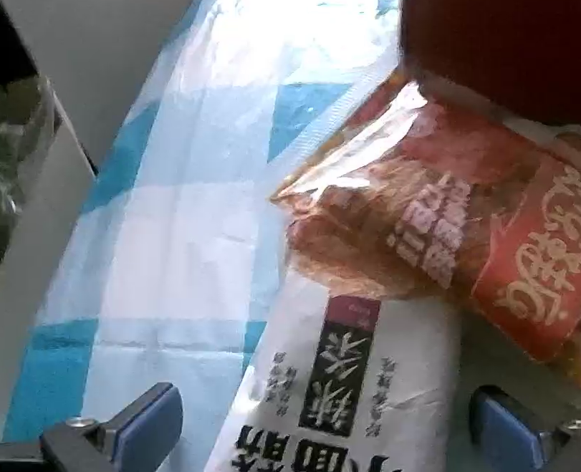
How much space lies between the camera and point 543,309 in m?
0.129

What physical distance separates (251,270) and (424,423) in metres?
0.080

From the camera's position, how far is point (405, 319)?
14.5 centimetres

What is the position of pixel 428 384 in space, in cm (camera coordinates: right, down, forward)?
(3.8, 4.0, 13.8)

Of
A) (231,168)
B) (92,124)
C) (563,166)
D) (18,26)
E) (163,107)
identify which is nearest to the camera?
(563,166)

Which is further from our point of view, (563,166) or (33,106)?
(33,106)

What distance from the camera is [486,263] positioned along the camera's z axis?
137mm

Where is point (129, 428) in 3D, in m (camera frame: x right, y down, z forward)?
(-0.037, 0.042, 0.110)

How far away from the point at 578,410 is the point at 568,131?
0.118m

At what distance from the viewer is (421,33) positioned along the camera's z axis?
183 mm

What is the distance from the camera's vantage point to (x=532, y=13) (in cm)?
16.5

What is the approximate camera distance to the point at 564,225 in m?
0.145

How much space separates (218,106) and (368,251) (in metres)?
0.115

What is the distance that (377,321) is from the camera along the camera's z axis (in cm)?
14.4

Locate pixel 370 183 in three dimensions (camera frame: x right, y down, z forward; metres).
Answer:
(0.023, -0.015, 0.156)

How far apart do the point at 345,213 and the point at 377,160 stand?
0.022m

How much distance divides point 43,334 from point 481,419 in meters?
0.162

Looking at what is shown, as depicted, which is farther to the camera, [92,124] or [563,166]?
[92,124]

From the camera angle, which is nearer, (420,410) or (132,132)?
(420,410)

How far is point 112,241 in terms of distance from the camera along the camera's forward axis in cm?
20.1

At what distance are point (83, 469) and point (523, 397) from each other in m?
0.125

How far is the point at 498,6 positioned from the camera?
0.166m

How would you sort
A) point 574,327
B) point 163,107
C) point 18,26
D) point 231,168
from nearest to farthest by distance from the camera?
point 574,327 < point 231,168 < point 163,107 < point 18,26
